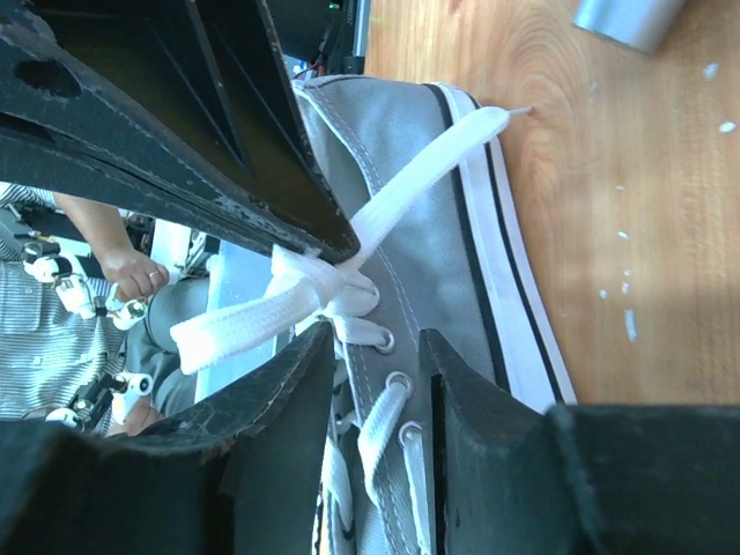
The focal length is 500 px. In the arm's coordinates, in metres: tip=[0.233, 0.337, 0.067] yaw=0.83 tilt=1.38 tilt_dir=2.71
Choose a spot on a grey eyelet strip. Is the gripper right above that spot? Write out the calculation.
Grey eyelet strip: pixel (400, 387)
Where the gripper would land: (511, 352)
Offset right in the picture ≈ -0.004 m
Offset up in the picture ≈ -0.015 m
Picture right, in the arm's axes = (cos(yaw), sin(yaw)) = (cos(0.83), sin(0.83)) = (0.675, 0.738)
Picture up, in the arm's axes = (-sin(yaw), cos(yaw)) = (-0.738, 0.675)
Move = offset right × picture right + offset up × picture up = -0.004 × (0.675, 0.738) + (-0.015) × (-0.738, 0.675) = (0.008, -0.013) m
Goal = tip + move = (0.233, 0.337) + (0.008, -0.013) = (0.241, 0.324) m
Distance to move = √(0.008² + (-0.013)²) = 0.015 m
Lined up (within 0.02 m)? 0.015 < 0.02, so yes
